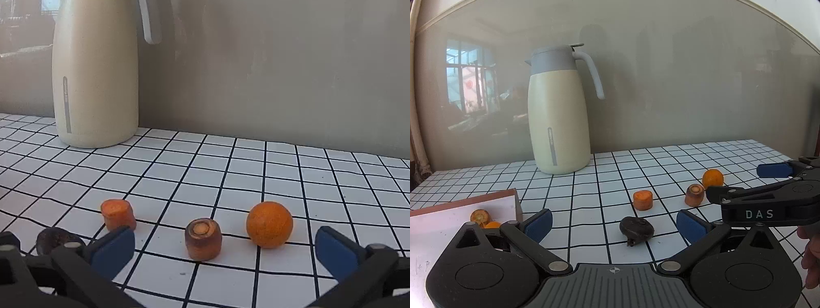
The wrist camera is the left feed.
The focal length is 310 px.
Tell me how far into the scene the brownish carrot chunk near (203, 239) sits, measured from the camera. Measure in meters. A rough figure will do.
The camera is 0.22 m from the brownish carrot chunk near (203, 239).
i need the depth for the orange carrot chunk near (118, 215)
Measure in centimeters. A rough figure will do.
24 cm.
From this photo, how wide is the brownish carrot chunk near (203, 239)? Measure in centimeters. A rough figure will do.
It measures about 3 cm.
